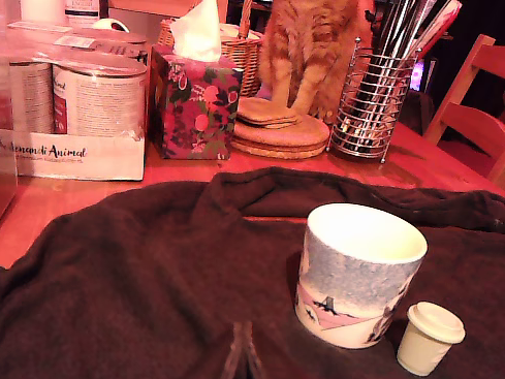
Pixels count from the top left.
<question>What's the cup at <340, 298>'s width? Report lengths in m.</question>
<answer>Something like 0.066 m.</answer>
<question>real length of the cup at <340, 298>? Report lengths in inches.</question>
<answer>3.9 in, roughly.</answer>
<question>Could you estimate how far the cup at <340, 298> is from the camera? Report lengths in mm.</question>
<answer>That's 289 mm.</answer>
